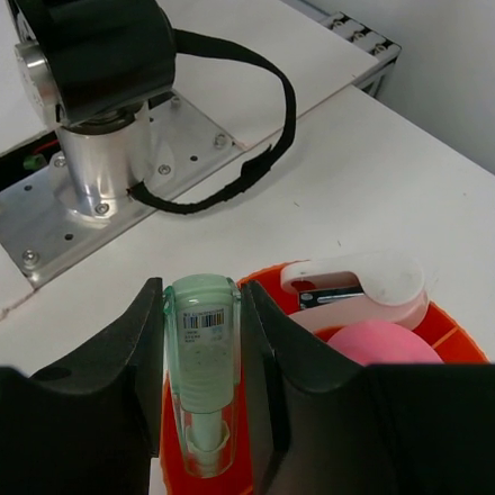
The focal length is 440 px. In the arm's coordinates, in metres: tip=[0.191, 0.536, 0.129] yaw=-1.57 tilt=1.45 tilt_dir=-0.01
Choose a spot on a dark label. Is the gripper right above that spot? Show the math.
Dark label: at (330, 296)
Going straight down, the gripper lands at: (203, 294)
Gap right in the picture ~ 0.058 m
Gap up in the picture ~ 0.020 m
Picture right, in the arm's axes = (cos(yaw), sin(yaw)) = (cos(-1.57), sin(-1.57)) = (0.001, -1.000)
Picture up, in the arm's axes = (-sin(yaw), cos(yaw)) = (1.000, 0.001)
Move = gap right * picture right + gap up * picture up = 0.058 * (0.001, -1.000) + 0.020 * (1.000, 0.001) = (0.020, -0.058) m
Target = tip + move = (0.191, 0.536) + (0.020, -0.058) = (0.211, 0.478) m
Length of the move = sqrt(0.020**2 + (-0.058)**2) = 0.061 m
Lined up (within 0.02 m)? 0.061 >= 0.02, so no
